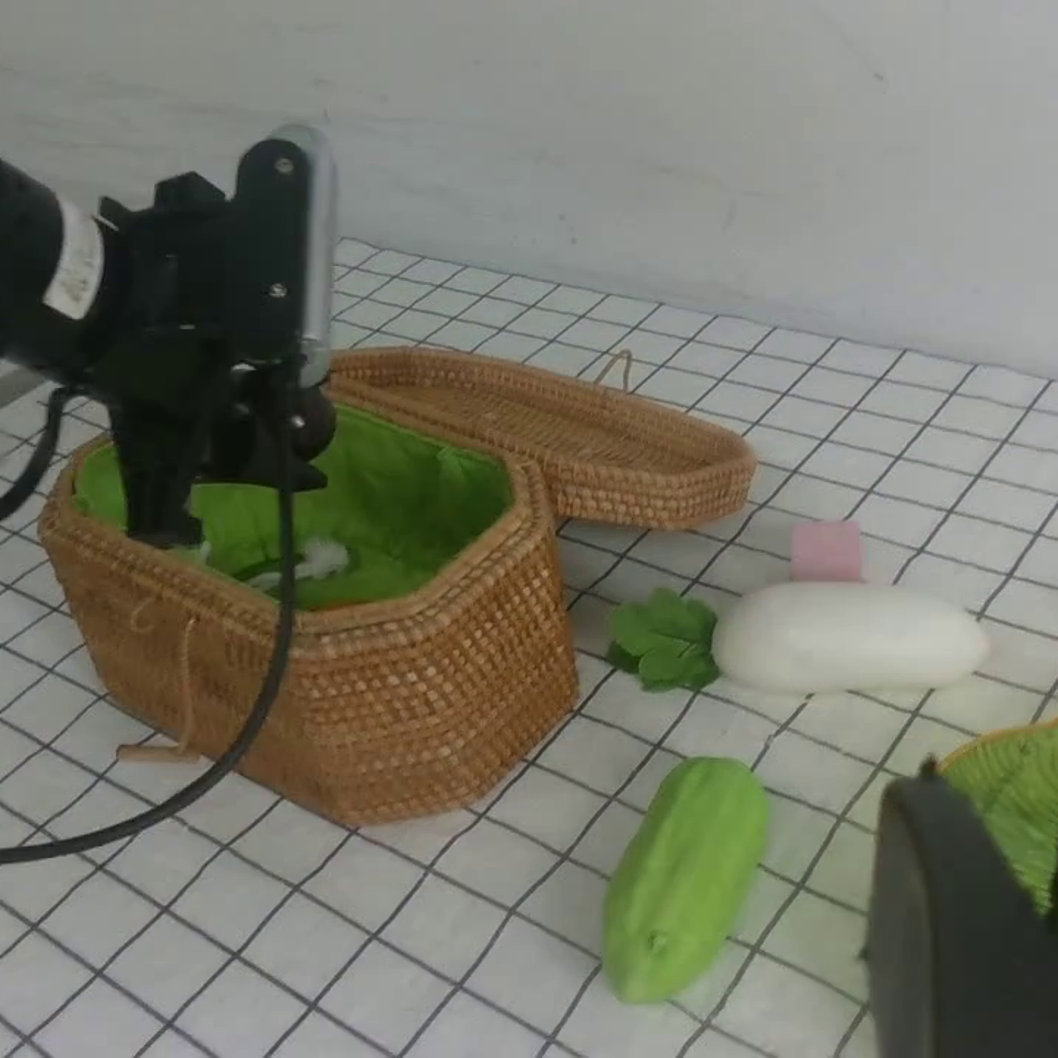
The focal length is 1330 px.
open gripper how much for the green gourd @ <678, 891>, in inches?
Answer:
That'd be about 2.0 in.
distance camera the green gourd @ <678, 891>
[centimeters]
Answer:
Looks like 52.4 cm.
